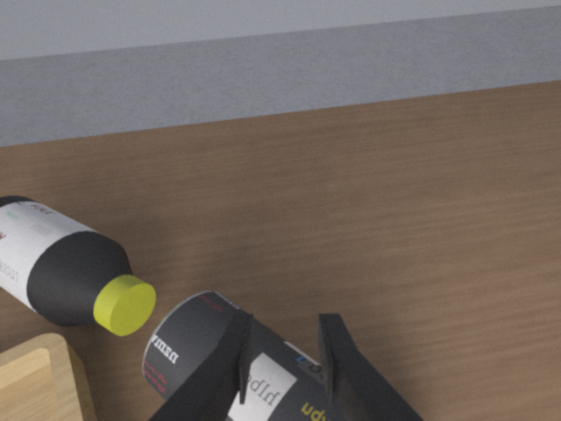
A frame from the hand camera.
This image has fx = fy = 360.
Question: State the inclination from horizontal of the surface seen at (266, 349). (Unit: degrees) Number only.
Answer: 22

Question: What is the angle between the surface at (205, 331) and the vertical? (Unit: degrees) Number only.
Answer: 89

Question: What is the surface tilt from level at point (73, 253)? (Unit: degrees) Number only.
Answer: 29

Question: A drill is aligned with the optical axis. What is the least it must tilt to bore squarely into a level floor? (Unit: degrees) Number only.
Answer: 51

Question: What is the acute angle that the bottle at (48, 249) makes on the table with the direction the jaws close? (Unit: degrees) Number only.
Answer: 31

